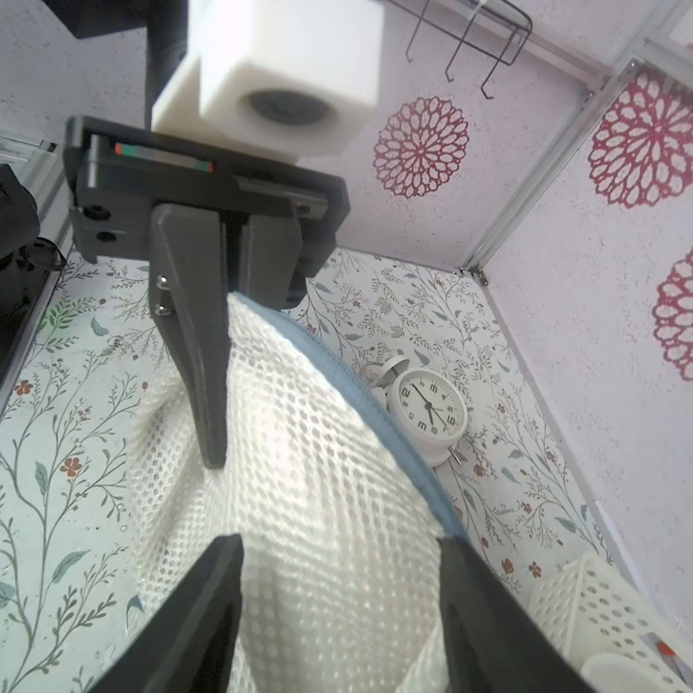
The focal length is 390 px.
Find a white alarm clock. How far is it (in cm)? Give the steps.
Pixel: (425, 405)
Endpoints: (391, 360), (455, 443)
Size in pixels = √((455 − 391)² + (443 − 360)²) = 105 px
Real size ≈ 12.6 cm
Depth = focal length × real size / size in pixels = 390 × 12.6 / 105 = 46.8 cm
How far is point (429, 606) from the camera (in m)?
0.095
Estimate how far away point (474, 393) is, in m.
0.611
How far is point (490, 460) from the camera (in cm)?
54.0
